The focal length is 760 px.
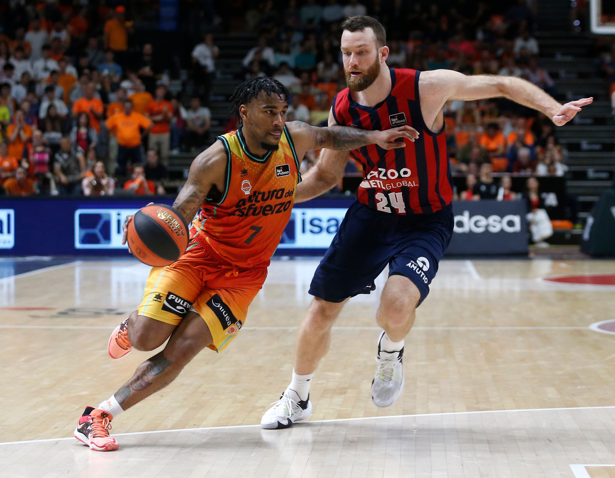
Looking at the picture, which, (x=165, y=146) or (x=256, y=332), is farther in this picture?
(x=165, y=146)

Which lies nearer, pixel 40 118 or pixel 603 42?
pixel 40 118

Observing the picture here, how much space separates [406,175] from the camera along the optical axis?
4590mm

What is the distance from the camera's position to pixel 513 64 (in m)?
18.1

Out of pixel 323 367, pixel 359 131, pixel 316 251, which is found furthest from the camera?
pixel 316 251

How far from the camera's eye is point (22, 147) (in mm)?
15516

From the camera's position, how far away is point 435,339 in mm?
7145

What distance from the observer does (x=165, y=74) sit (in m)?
18.7

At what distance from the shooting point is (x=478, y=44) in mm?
19453

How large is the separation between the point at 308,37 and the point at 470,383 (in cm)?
1539

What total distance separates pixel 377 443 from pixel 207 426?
104cm

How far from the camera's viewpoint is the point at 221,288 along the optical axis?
439 centimetres

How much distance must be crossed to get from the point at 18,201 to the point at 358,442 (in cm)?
1087

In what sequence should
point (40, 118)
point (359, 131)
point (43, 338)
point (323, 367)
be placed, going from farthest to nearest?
point (40, 118)
point (43, 338)
point (323, 367)
point (359, 131)

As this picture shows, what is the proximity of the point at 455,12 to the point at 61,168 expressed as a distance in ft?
37.8

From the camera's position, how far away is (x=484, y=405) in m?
4.97

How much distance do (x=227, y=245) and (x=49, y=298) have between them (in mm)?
5806

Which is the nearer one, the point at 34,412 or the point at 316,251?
the point at 34,412

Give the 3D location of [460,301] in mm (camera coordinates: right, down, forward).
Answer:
(1856, 756, 9234)

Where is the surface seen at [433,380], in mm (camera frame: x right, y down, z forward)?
(936, 1048, 5652)

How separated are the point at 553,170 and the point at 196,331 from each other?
39.1 ft

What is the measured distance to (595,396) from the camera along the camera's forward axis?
5133mm

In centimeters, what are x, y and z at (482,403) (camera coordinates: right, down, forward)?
(116, 108, 504)
